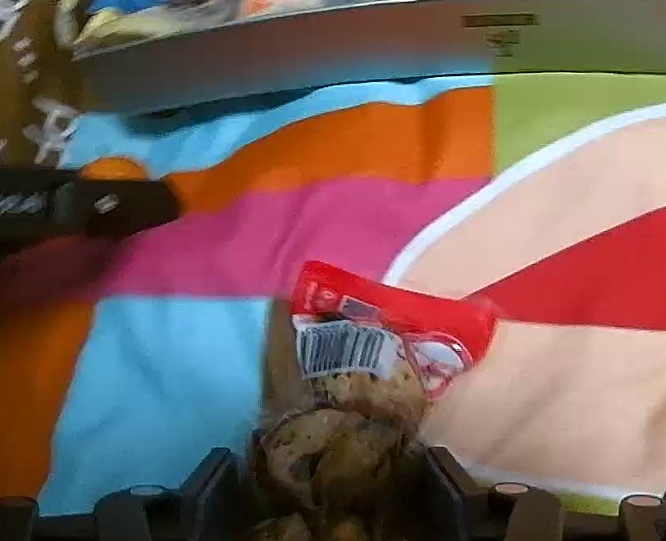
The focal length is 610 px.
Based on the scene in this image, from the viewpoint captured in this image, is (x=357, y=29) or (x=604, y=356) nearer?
(x=604, y=356)

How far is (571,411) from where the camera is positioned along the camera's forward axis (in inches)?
6.03

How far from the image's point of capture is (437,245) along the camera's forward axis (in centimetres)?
17.9

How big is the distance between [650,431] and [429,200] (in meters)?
0.095

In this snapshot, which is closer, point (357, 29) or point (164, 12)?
point (357, 29)

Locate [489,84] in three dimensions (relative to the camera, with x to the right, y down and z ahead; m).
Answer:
(0.054, -0.065, 0.201)

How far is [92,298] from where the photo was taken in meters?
0.195

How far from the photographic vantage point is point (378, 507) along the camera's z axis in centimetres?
11.9

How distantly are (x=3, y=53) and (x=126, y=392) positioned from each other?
18.9 centimetres

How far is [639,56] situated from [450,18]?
0.067 m

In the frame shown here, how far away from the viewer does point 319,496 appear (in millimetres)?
119

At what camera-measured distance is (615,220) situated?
16.9 cm

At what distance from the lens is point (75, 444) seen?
0.166m

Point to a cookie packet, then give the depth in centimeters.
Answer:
(351, 406), 12.9 centimeters

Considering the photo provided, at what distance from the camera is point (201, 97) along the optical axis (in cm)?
24.0

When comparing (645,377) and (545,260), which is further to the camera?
(545,260)

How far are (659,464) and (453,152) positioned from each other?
0.373ft

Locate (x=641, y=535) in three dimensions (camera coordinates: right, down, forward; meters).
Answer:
(0.045, 0.037, 0.073)
